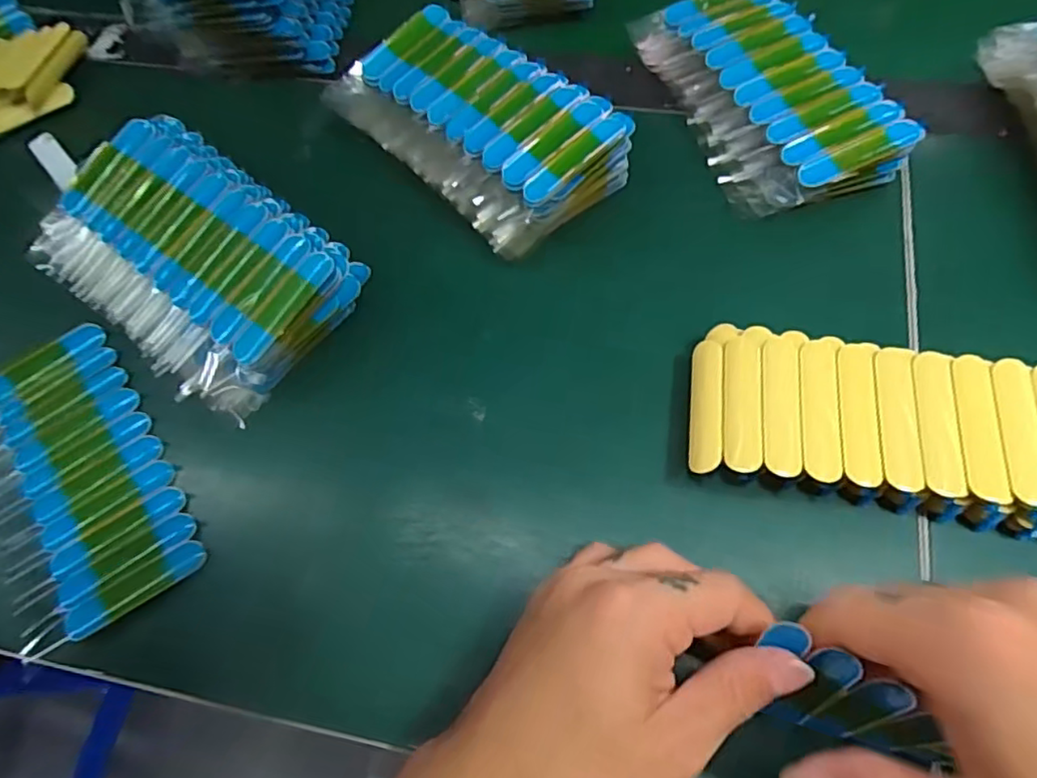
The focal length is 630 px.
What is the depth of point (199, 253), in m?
0.301
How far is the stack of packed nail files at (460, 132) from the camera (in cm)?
34.4
